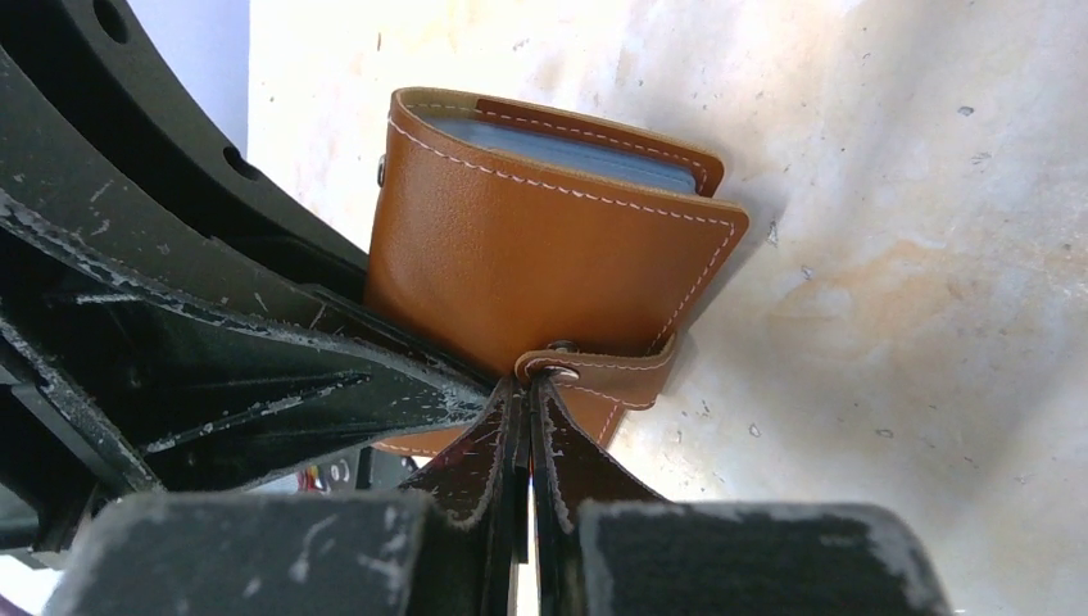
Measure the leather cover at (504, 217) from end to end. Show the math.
True size ~ 7.5 cm
Opposite edges: (386, 155), (685, 314)
Apparent size = sqrt((685 - 386)**2 + (314 - 155)**2) = 339 px
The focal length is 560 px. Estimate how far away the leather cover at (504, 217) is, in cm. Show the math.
Distance = focal length * true size / apparent size = 560 * 7.5 / 339 = 12.4 cm
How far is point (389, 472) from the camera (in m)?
0.307
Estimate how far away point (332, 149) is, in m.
0.338
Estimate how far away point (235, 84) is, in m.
0.532
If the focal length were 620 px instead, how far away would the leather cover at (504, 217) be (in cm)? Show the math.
Distance = focal length * true size / apparent size = 620 * 7.5 / 339 = 13.7 cm
